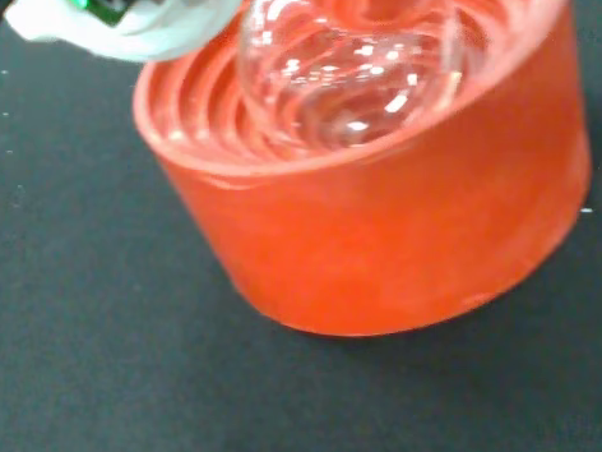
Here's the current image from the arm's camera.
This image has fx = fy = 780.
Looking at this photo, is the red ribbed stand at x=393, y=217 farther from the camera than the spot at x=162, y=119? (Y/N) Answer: N
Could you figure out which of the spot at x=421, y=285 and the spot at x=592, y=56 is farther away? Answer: the spot at x=592, y=56
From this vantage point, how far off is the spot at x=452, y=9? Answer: about 16.9 cm
